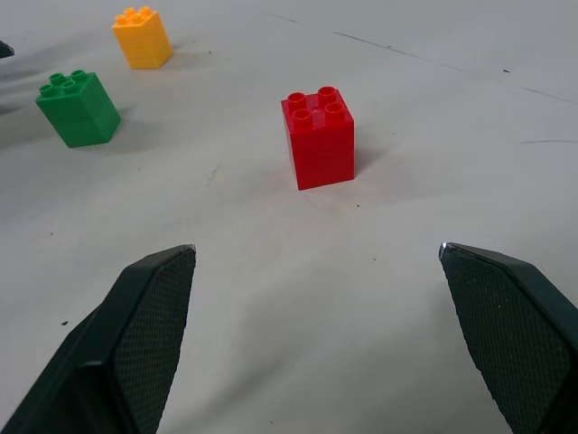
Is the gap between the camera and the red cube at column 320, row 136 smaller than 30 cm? yes
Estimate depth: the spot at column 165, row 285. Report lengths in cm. 7.8 cm
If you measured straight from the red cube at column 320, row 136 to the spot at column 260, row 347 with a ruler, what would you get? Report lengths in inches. 3.7 in
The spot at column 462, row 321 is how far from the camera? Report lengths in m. 0.090 m
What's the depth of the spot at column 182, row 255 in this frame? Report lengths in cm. 9.3 cm
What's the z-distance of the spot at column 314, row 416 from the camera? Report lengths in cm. 10.7 cm
